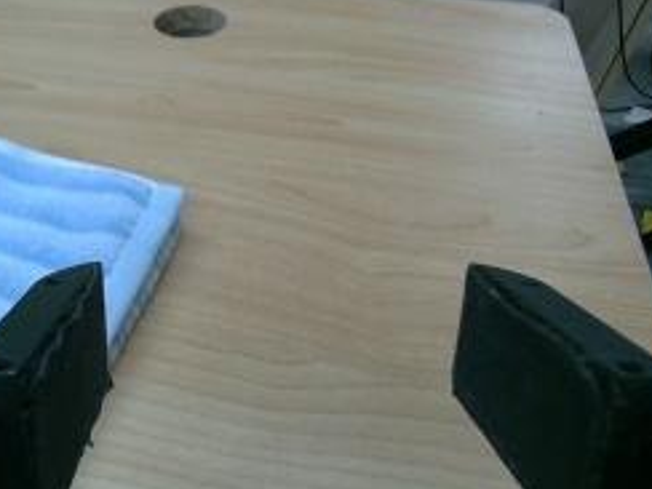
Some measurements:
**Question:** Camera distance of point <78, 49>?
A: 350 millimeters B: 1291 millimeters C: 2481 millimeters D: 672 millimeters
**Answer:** A

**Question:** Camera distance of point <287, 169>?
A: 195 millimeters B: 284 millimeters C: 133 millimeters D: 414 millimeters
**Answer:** B

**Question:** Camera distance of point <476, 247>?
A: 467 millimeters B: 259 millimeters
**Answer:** B

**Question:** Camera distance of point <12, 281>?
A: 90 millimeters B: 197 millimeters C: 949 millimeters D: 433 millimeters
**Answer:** B

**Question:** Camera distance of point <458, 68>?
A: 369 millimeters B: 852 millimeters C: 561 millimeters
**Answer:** A

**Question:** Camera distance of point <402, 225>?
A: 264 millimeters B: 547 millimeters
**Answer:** A

